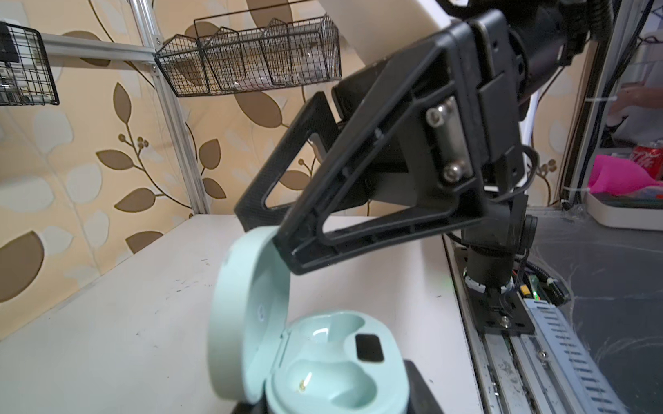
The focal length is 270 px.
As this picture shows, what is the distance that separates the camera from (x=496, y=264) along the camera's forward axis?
1.254 feet

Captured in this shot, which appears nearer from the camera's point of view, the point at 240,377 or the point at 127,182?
the point at 240,377

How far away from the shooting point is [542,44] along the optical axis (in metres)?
0.151

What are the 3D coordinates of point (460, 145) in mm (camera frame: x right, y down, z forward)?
(46, -20, 97)

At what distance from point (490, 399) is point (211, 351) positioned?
1.096ft

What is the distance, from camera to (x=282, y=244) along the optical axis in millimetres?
84

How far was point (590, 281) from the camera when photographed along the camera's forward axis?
0.412 meters

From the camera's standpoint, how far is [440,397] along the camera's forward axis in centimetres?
28.6

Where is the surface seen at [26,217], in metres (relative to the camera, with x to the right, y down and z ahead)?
(-0.543, 0.018, 0.501)

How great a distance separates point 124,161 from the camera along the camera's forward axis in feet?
2.225

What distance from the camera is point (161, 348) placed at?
1.272 feet

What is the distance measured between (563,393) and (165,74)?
920 mm

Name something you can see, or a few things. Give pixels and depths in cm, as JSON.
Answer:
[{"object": "mint charging case", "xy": [328, 404], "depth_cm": 6.3}]

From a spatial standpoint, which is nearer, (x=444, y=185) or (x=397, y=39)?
(x=444, y=185)

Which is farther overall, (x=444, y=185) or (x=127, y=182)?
(x=127, y=182)

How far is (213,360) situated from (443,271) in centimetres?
48.2

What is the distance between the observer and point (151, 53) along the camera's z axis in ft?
2.399

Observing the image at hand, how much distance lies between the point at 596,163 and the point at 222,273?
831 mm
